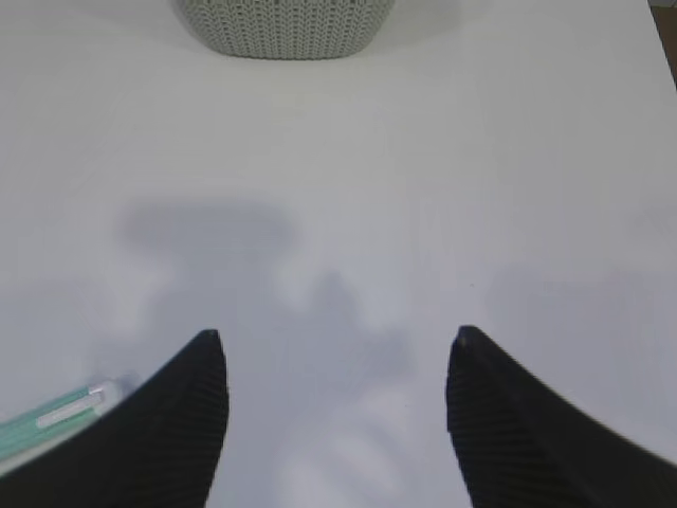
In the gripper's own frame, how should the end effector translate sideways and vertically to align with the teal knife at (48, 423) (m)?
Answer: Left: 0.132 m; down: 0.107 m
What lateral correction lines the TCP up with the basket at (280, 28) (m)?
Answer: Left: 0.028 m
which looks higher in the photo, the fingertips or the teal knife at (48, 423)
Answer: The fingertips
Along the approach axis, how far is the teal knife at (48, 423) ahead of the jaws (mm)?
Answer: 89 mm
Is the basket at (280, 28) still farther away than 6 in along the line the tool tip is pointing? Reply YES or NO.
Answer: YES
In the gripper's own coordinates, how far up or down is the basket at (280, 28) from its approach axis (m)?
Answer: Up: 0.056 m
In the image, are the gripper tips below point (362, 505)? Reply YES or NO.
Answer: NO
